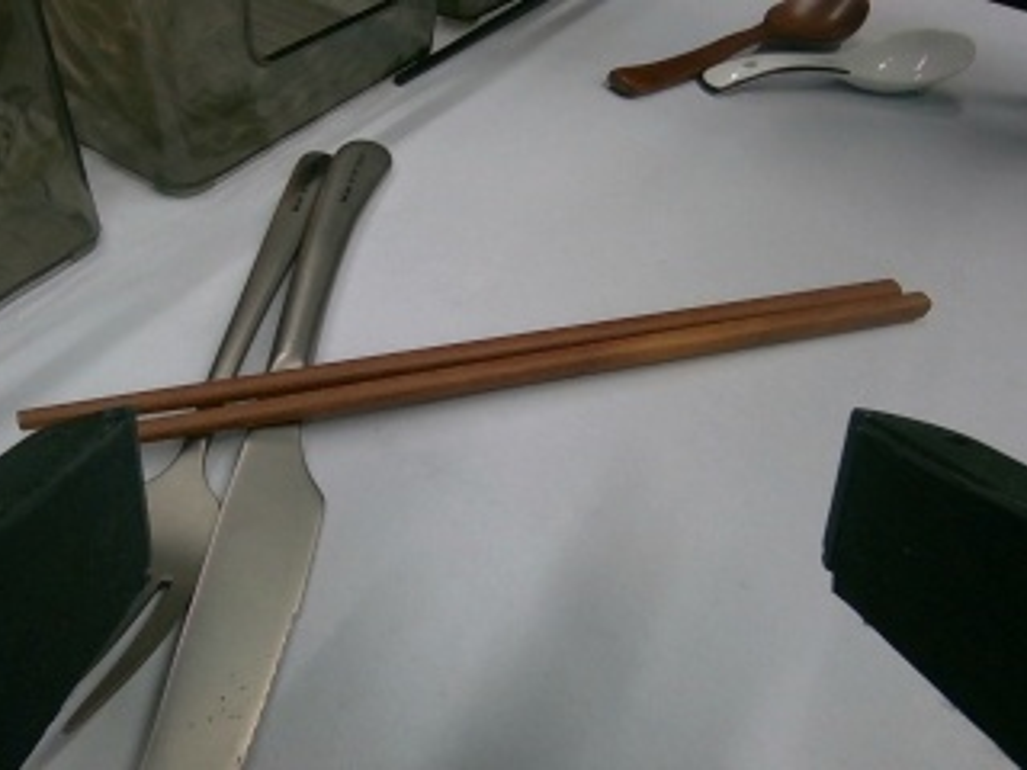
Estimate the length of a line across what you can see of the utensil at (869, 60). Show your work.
Physical size ≈ 10.7 cm
Edges: (739, 60), (970, 60)
Apparent size = 970 - 739 = 231 px
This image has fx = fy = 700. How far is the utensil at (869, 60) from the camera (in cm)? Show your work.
Depth = focal length * physical size / apparent size = 700 * 10.7 / 231 = 32.4 cm
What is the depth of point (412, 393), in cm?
16.8
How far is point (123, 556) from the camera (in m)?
0.076
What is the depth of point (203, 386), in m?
0.159
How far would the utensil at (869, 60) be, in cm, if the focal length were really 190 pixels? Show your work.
Depth = focal length * physical size / apparent size = 190 * 10.7 / 231 = 8.8 cm
